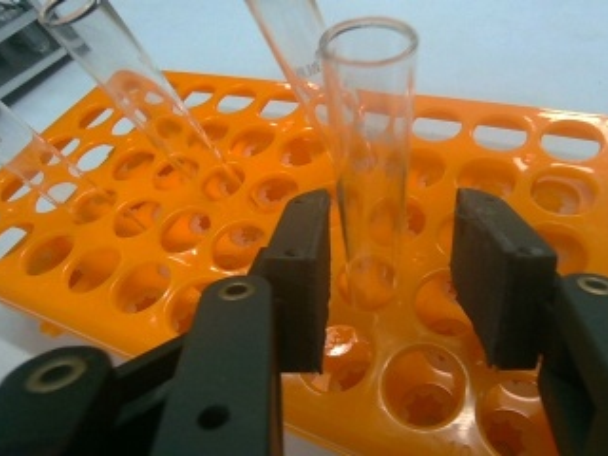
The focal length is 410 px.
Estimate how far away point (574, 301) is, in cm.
6.7
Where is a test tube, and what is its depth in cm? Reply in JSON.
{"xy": [84, 23], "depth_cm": 9.2}
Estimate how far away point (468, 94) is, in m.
0.23
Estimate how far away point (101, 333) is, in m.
0.12
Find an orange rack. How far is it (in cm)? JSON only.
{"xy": [107, 274], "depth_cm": 13.8}
